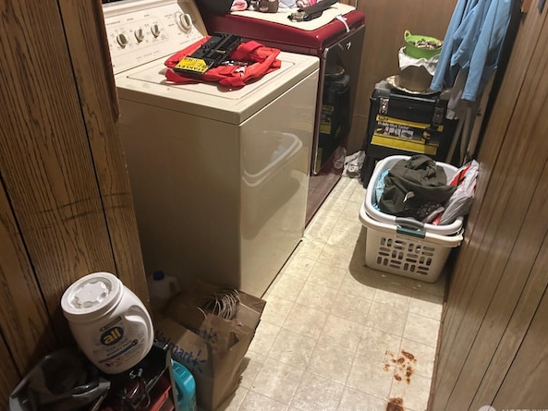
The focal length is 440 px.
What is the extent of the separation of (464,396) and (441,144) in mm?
1664

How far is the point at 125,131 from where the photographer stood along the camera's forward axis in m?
1.54

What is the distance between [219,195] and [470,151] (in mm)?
1437

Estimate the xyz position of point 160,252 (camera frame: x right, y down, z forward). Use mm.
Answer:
(-472, 196, 1825)

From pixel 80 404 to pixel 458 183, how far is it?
1756 millimetres

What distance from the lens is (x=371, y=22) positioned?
104 inches

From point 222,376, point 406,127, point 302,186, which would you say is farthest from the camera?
point 406,127

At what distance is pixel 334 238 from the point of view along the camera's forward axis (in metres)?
2.36

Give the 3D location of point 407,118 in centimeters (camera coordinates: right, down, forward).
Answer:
(75, -49, 247)

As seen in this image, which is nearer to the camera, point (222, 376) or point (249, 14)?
point (222, 376)

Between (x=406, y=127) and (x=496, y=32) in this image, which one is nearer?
(x=496, y=32)

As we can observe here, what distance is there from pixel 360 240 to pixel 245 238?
0.93 m

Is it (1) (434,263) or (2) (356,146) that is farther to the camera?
(2) (356,146)

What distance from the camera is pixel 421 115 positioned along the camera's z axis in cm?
243

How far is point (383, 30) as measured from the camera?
263 centimetres

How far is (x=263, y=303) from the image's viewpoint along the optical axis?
1578 millimetres

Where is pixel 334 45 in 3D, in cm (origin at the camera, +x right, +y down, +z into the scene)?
(29, -76, 208)

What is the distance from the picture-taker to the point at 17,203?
0.75 meters

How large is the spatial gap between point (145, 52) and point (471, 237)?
4.57ft

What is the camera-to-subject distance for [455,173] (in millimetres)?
2157

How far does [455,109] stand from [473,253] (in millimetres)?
1061

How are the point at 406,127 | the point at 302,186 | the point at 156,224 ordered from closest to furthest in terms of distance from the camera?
the point at 156,224 < the point at 302,186 < the point at 406,127

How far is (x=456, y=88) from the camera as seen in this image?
217 cm
